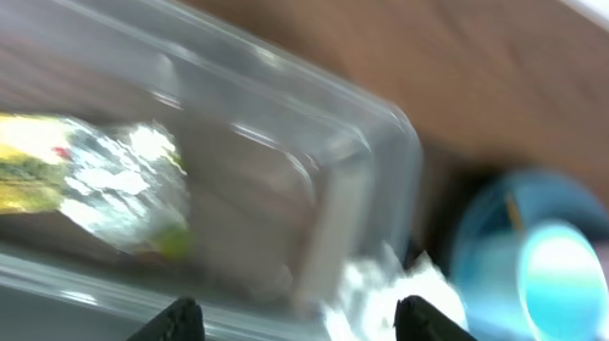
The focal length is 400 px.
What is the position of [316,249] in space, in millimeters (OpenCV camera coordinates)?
(8, 56, 284)

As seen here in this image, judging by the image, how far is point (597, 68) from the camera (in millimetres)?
461

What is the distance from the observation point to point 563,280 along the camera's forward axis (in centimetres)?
27.5

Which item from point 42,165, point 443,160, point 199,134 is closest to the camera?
point 42,165

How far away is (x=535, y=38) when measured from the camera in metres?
0.43

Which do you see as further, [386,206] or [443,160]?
[443,160]

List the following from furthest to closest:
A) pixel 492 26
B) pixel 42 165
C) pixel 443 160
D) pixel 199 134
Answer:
1. pixel 492 26
2. pixel 443 160
3. pixel 199 134
4. pixel 42 165

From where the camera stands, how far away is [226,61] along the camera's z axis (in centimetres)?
20.8

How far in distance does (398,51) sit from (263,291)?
23.7 centimetres

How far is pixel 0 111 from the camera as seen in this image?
0.23 metres

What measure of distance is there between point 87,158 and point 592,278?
1.104ft

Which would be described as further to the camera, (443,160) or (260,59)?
(443,160)

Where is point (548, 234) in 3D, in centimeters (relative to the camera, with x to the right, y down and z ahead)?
(15.9, 4.2, 25.9)

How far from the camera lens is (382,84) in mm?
344

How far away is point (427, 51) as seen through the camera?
0.37 metres

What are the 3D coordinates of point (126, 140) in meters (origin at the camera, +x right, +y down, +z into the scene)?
(-0.115, -0.019, 0.252)

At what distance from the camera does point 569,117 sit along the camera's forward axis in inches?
16.77

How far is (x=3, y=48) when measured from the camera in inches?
9.28

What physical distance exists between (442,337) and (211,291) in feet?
0.68

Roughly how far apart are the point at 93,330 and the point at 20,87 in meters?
0.15

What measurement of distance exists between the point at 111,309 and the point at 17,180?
0.09 m

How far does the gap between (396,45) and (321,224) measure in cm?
18.1

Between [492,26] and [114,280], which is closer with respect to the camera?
[114,280]
